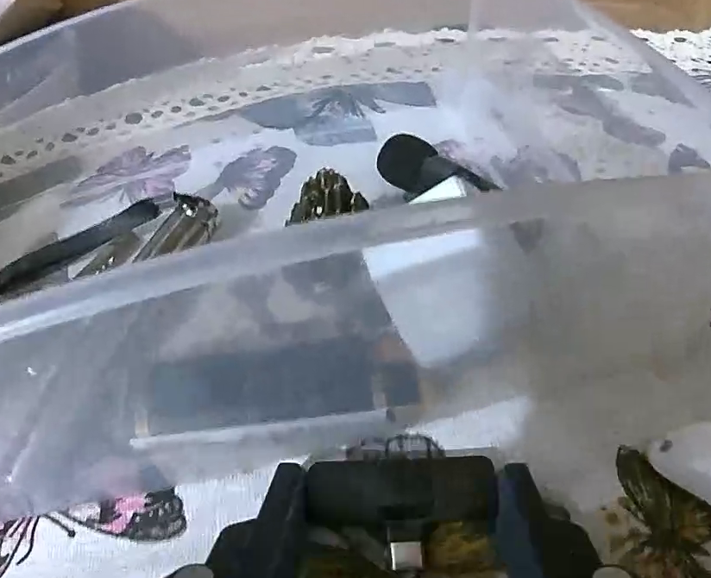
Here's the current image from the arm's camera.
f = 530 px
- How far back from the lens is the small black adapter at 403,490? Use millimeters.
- 110mm
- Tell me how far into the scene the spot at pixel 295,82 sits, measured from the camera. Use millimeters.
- 243mm
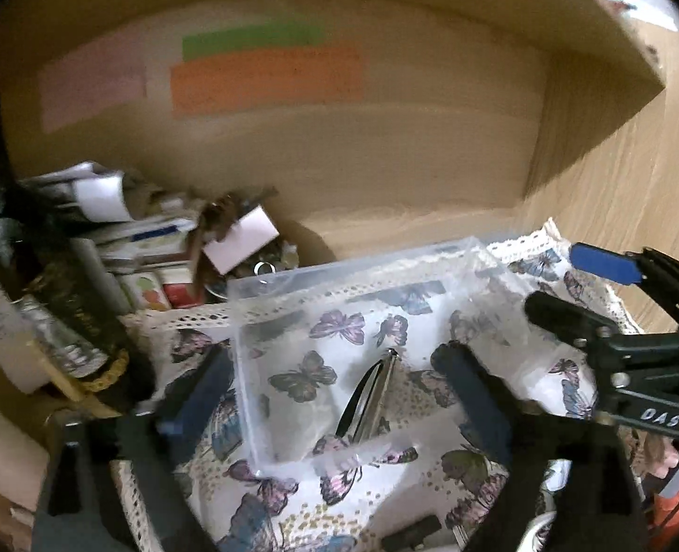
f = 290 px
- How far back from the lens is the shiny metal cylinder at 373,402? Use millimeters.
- 224mm
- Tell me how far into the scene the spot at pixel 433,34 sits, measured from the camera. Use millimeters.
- 235mm
